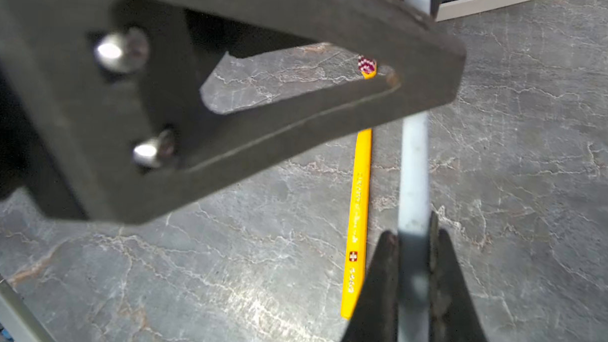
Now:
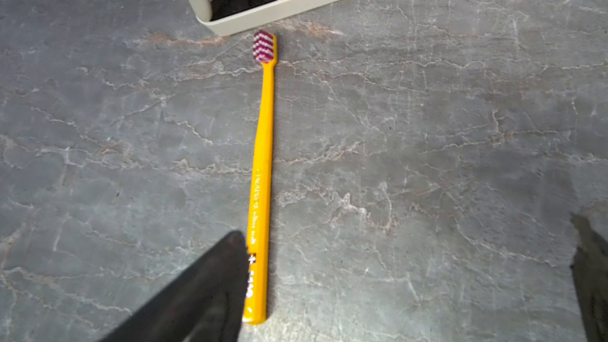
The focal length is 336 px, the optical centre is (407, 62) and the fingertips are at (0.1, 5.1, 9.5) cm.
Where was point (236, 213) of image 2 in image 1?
[334, 211]
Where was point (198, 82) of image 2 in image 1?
[301, 85]
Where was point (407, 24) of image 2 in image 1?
[501, 51]
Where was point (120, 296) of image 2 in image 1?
[225, 275]
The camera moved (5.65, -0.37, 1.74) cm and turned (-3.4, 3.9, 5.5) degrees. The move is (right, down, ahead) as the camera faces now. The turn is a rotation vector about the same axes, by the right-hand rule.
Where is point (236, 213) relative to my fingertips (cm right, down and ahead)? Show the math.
Same point in image 1: (334, 211)
Lens distortion: small
With the camera's turn undone = (334, 211) rotated by (3.4, -3.9, -5.5) degrees = (325, 197)
Shift in x = 325 - 236 = 89 px
Pixels from centre = 325 - 407 = -82 px
Depth = (focal length · move right - pixels from centre · move ahead) / shift = (336 · 5.65 - (-82) · 1.74) / 89 = (1898.4 - (-142.68)) / 89 = 2041.08 / 89 = 22.9 cm
Right of the camera ≈ -11.7 cm
Down from the camera ≈ 9.6 cm
Offset = (right, down, depth) - fingertips = (-11.7, 9.6, 22.9) - (0.1, 5.1, 9.5) = (-11.8, 4.5, 13.4) cm
Would closing now pinch that exact spot? no
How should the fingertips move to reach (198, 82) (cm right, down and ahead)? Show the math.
Same point in image 1: (301, 85)
Lens distortion: small
With the camera's turn undone = (301, 85) rotated by (3.4, -3.9, -5.5) degrees = (277, 77)
Shift in x = 277 - 198 = 79 px
Pixels from centre = 277 - 407 = -130 px
Depth = (focal length · move right - pixels from centre · move ahead) / shift = (336 · 5.65 - (-130) · 1.74) / 79 = (1898.4 - (-226.2)) / 79 = 2124.6 / 79 = 26.9 cm
Right of the camera = (x - centre x) · depth / focal length = (198 - 407) · 26.9 / 336 = -16.7 cm
Down from the camera = (y - centre y) · depth / focal length = (82 - 62) · 26.9 / 336 = 1.6 cm
Offset = (right, down, depth) - fingertips = (-16.7, 1.6, 26.9) - (0.1, 5.1, 9.5) = (-16.8, -3.5, 17.4) cm
Would closing now pinch that exact spot? no
